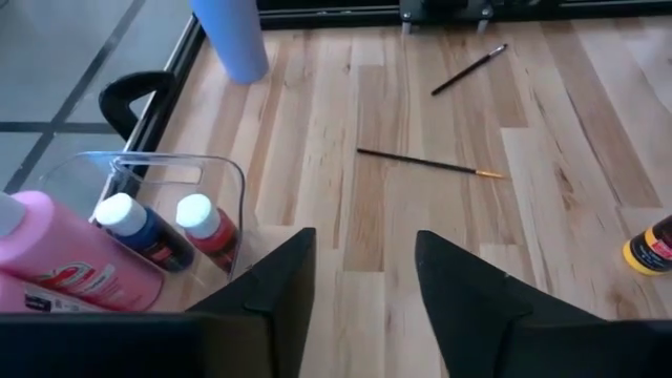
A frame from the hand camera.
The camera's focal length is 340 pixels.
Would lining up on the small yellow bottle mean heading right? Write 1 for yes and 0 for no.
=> 1
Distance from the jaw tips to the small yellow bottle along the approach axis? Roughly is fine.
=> ~15 centimeters.
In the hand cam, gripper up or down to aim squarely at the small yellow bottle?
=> Down.
